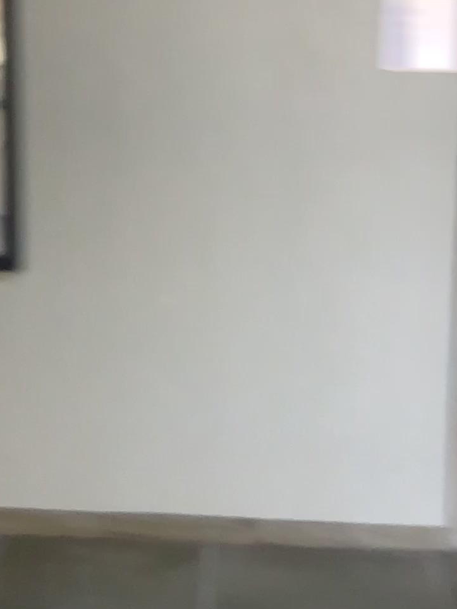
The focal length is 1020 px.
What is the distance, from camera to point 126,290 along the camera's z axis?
127 inches

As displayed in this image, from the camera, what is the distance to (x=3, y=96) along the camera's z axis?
121 inches

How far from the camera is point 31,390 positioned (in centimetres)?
331

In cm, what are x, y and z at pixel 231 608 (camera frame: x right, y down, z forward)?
(0, 84, 298)

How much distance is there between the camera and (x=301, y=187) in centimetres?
311

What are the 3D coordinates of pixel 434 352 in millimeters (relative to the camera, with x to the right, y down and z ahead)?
(637, 146, 3235)

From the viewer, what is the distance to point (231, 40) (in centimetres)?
301

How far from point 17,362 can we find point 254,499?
879 mm

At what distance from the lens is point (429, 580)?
3161mm

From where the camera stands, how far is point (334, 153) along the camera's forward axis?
10.1 feet

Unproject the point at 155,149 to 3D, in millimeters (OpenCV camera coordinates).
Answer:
(-226, -476, 3102)

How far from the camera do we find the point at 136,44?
9.92 feet

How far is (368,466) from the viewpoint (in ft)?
10.9
